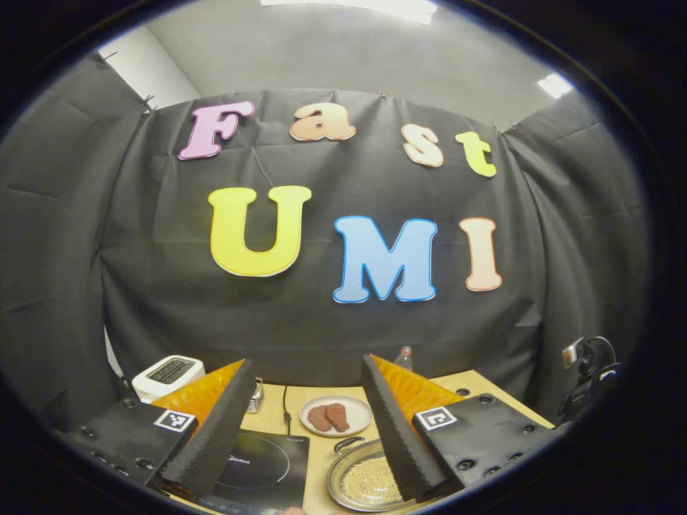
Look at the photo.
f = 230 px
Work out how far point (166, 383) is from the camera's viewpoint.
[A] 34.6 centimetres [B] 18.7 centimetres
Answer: [A] 34.6 centimetres
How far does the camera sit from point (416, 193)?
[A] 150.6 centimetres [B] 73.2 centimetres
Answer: [B] 73.2 centimetres
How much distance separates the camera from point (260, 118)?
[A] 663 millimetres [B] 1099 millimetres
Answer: [A] 663 millimetres
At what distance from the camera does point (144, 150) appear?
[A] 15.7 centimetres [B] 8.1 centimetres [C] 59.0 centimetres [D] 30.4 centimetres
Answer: [C] 59.0 centimetres
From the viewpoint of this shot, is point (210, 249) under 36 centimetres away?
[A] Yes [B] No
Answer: [B] No
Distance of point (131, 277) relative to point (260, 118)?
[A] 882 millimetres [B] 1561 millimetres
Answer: [A] 882 millimetres
